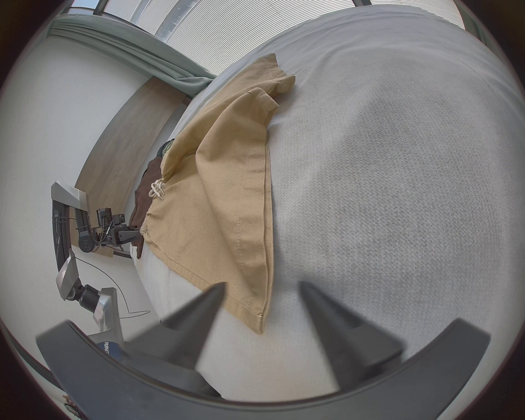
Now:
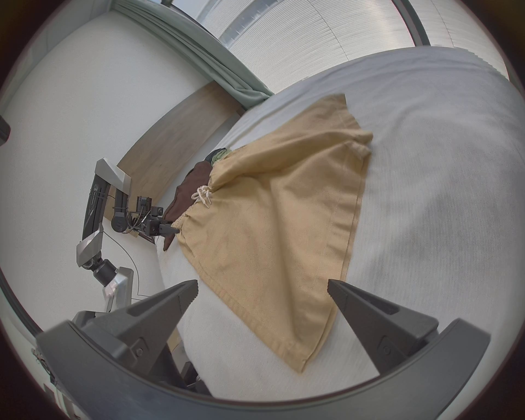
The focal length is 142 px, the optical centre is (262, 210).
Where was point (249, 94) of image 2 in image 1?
[192, 81]
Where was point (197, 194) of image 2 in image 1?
[152, 191]
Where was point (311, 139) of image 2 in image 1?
[237, 95]
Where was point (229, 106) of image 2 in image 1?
[173, 98]
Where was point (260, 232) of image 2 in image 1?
[206, 199]
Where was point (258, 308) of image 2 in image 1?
[215, 273]
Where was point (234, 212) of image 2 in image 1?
[185, 193]
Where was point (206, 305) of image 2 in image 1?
[177, 291]
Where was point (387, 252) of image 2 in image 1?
[326, 171]
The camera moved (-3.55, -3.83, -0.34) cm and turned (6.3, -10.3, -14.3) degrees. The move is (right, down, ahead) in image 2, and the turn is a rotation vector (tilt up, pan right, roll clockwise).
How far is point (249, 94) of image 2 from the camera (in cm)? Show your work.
Match in image 1: (192, 81)
Lens distortion: too large to triangulate
Estimated depth ~ 103.1 cm
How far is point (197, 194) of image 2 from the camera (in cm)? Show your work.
Match in image 1: (152, 191)
Lens distortion: too large to triangulate
Estimated depth ~ 44.1 cm
